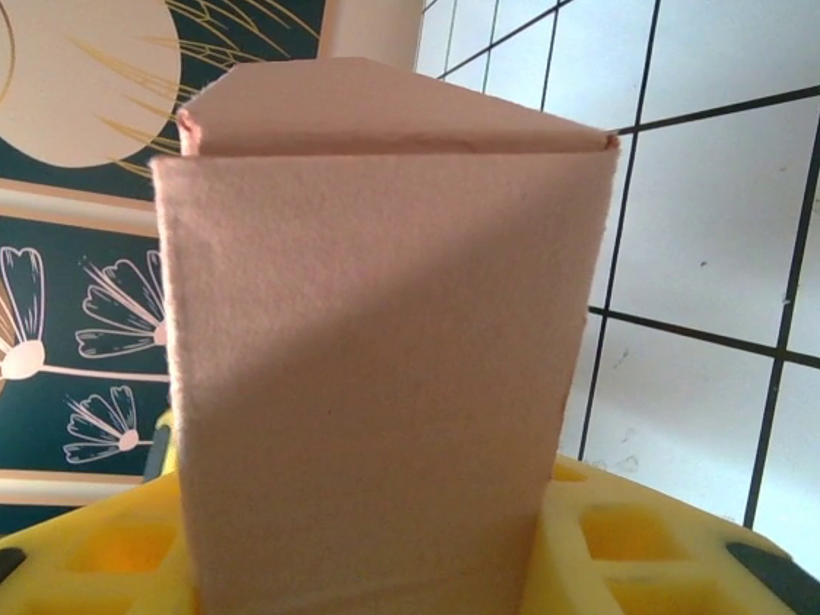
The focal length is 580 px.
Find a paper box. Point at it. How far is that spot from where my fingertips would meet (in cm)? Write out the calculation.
Where the fingertips would meet: at (366, 484), depth ~ 9.3 cm
Paper box: at (381, 232), depth ~ 5.1 cm
Forward = object depth - fingertip depth = 5.1 - 9.3 = -4.2 cm
Right of the fingertips ~ 0.0 cm
Down from the fingertips ~ -3.8 cm
Total distance = sqrt(forward**2 + right**2 + down**2) = sqrt((-4.2)**2 + 0.0**2 + (-3.8)**2) = 5.7 cm
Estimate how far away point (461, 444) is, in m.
0.060
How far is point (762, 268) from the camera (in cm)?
22.8
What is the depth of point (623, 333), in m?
0.297
